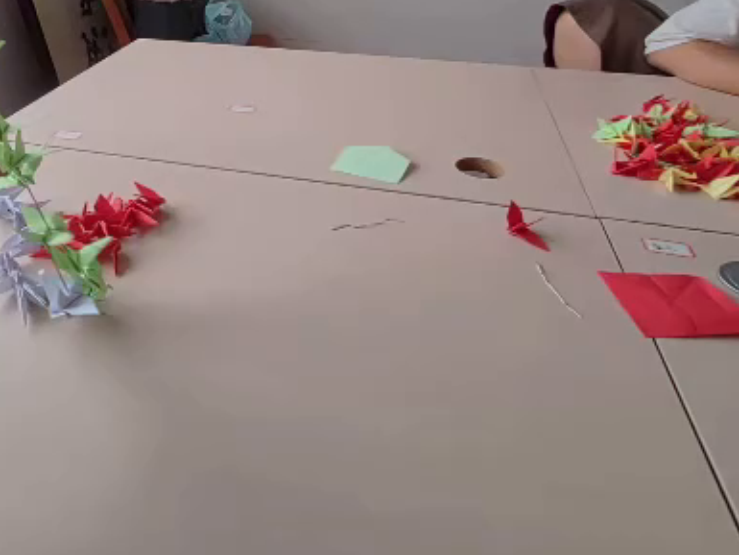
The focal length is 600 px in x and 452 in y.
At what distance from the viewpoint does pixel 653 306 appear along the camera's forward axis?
0.585m

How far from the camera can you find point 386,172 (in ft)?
2.289

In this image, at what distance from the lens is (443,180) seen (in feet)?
2.332

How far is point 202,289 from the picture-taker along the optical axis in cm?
51.1

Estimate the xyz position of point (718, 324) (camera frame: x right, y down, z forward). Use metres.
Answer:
(0.258, 0.033, 0.584)

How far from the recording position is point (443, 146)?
773mm

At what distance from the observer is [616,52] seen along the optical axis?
1.141 metres

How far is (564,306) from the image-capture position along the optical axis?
1.861 feet

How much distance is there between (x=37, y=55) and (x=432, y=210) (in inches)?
61.33

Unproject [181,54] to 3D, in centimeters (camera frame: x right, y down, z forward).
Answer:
(-30.0, -47.5, 90.0)

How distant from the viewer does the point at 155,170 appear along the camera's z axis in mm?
628

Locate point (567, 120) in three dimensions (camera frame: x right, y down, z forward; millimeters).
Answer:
(281, -292, 899)

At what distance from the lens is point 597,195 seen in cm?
72.7
